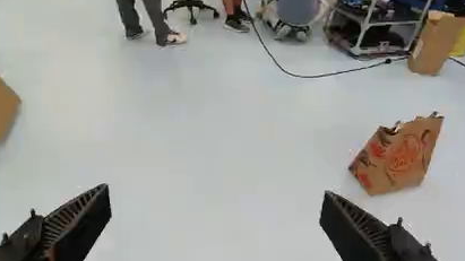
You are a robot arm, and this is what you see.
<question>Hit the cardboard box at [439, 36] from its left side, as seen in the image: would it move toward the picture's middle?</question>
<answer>no</answer>
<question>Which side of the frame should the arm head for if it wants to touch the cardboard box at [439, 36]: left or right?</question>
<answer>right</answer>
